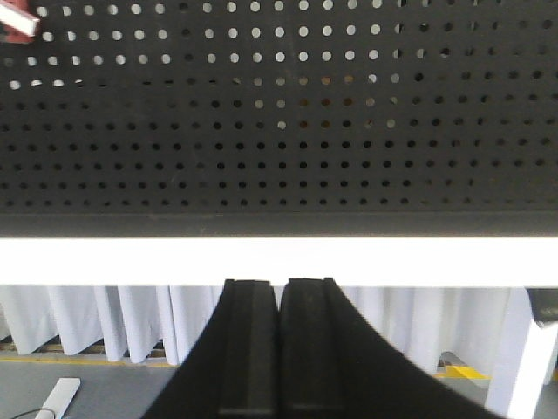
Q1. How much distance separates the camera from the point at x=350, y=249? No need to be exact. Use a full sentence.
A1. The point at x=350, y=249 is at a depth of 352 millimeters.

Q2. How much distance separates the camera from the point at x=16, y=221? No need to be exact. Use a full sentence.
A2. The point at x=16, y=221 is at a depth of 375 millimeters.

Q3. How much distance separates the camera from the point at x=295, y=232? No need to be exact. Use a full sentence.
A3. The point at x=295, y=232 is at a depth of 363 millimeters.

